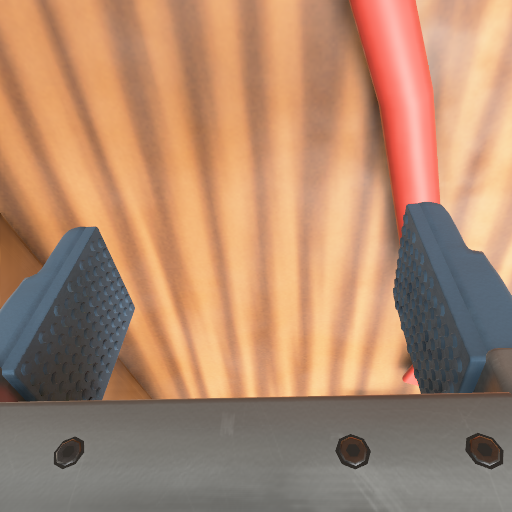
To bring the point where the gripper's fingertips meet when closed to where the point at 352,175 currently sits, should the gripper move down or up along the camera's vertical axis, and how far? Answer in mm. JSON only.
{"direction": "up", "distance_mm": 36}

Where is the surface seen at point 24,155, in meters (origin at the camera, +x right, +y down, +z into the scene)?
(-0.099, -0.043, 0.173)

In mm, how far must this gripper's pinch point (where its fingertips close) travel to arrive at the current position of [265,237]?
66

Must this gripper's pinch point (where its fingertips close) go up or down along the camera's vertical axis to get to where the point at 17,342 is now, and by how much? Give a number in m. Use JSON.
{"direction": "down", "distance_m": 0.018}

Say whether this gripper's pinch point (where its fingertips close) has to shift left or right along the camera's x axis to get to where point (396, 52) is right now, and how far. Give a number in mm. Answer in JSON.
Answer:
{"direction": "right", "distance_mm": 44}

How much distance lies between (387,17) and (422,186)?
6.1 centimetres

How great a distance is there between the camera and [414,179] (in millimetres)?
152

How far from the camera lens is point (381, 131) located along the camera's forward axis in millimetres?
159

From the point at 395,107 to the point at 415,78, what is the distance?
0.010 meters

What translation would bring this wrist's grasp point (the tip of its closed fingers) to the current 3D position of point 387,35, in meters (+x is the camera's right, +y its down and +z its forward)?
(0.040, -0.068, -0.010)

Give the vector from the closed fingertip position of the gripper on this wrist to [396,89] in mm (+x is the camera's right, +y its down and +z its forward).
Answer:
(46, -56, 0)

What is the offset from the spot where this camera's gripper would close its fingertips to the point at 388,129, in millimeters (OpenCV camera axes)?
(48, -47, 13)

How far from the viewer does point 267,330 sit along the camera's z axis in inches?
9.56

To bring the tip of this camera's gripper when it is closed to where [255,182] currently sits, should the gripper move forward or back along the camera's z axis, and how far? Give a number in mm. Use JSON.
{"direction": "forward", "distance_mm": 45}

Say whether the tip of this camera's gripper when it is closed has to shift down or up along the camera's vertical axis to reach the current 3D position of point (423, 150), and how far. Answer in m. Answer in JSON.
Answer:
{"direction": "up", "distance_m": 0.040}

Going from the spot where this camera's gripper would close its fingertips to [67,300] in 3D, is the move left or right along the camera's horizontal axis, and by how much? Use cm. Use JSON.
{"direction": "left", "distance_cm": 4.8}

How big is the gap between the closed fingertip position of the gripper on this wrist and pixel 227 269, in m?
0.081

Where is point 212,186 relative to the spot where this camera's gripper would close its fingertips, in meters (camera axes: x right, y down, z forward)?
(-0.018, -0.033, 0.047)

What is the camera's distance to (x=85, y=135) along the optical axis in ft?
0.544
